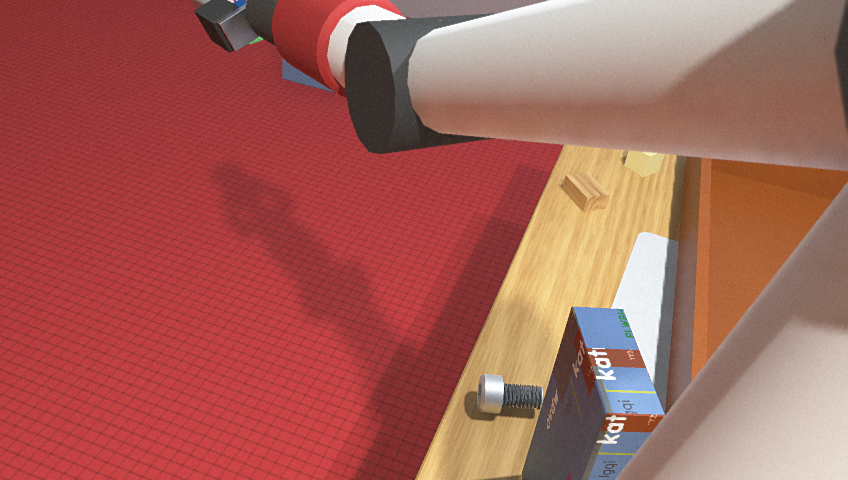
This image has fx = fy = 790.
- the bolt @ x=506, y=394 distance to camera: 64 cm
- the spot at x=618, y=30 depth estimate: 21 cm
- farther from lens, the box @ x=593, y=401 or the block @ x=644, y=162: The block
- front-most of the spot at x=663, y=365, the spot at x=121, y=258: The spot at x=663, y=365
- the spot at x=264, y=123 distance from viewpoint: 235 cm
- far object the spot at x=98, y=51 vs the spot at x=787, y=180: The spot at x=98, y=51
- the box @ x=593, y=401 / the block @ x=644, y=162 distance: 60 cm
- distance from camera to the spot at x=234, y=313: 167 cm
